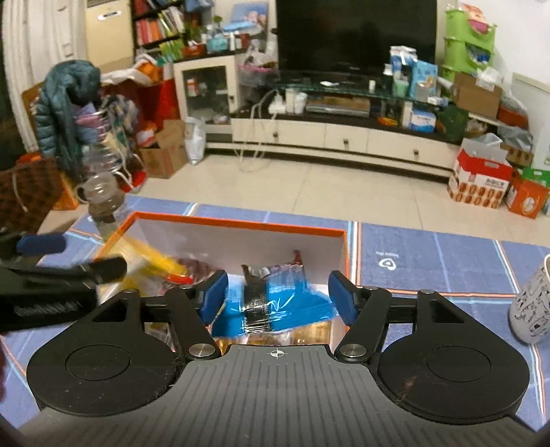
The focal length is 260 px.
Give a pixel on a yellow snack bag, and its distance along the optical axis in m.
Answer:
[162, 263], 0.255 m

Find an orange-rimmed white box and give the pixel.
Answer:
(241,225)

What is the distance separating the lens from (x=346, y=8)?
1.13 metres

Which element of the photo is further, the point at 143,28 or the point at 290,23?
the point at 143,28

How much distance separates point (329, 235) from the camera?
0.28 meters

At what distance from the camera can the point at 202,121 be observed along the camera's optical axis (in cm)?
152.2

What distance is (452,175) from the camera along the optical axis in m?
1.21

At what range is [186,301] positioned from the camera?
0.272 ft

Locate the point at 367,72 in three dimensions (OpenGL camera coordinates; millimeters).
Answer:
(529, 884, -1351)

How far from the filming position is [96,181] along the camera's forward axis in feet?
1.17

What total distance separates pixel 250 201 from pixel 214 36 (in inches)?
43.40

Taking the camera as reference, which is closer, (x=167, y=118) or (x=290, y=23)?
(x=290, y=23)

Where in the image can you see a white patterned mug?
(533, 306)

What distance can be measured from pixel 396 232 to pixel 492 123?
1.35m

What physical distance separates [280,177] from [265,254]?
110.2 centimetres

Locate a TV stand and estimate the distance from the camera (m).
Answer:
(344, 138), 1.340 m

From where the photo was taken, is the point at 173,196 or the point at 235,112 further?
the point at 235,112

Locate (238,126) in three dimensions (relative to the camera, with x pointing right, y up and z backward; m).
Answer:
(-0.262, 0.543, -1.485)

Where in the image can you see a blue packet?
(292, 306)

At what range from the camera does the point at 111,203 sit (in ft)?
1.21

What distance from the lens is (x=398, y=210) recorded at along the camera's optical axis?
3.759 feet

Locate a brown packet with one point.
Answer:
(196, 266)

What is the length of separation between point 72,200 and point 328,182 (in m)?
1.55
